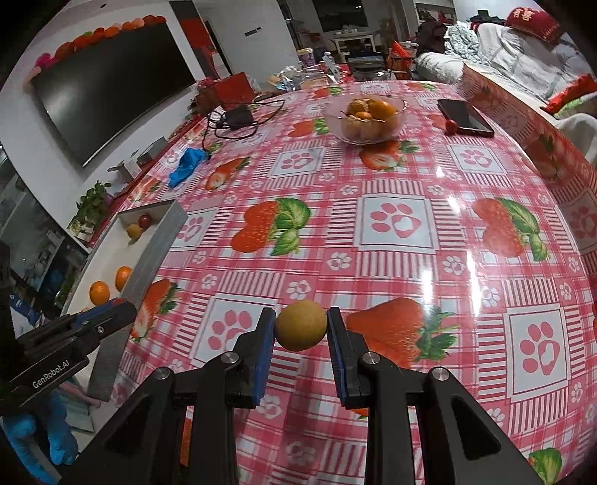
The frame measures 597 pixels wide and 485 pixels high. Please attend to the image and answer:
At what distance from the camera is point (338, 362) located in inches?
3.03

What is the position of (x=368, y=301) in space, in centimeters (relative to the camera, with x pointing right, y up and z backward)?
(4.9, -3.4, -16.2)

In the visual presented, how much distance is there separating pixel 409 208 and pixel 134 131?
2407mm

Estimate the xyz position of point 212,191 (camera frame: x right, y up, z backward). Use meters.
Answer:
(-0.137, 0.099, -0.331)

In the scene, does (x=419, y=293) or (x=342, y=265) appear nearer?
(x=419, y=293)

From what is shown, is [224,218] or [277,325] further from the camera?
[224,218]

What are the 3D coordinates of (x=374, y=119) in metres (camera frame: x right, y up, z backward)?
(0.098, 0.181, -0.258)

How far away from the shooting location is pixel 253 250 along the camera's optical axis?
22.7cm

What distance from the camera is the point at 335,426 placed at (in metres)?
0.116

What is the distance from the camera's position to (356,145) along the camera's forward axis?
0.296m

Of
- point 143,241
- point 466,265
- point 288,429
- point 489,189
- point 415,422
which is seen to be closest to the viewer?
point 415,422

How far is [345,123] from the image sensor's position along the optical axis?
10.42 inches

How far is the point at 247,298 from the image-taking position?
19.5 cm

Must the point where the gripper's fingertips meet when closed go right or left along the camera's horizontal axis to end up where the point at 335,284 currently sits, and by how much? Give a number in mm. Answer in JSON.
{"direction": "right", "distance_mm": 26}

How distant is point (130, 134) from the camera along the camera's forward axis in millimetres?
1482

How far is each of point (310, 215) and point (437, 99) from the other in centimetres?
43.8

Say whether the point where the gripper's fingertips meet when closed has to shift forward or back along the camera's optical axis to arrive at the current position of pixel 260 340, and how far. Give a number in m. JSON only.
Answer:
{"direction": "back", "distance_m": 0.043}

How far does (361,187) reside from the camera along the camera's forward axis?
239 mm

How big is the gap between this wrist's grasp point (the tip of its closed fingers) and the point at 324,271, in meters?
0.066

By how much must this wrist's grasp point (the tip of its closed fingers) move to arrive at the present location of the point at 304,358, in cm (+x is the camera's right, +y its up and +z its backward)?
(0.1, -3.6, -2.1)

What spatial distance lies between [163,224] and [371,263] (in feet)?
0.840

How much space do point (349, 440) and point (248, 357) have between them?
9.8 cm

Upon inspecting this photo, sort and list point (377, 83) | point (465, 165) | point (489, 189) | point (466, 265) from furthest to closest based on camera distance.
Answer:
1. point (377, 83)
2. point (465, 165)
3. point (489, 189)
4. point (466, 265)

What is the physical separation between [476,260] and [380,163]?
165mm

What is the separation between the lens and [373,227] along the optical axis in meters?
0.201

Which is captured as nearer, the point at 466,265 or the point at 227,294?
the point at 466,265
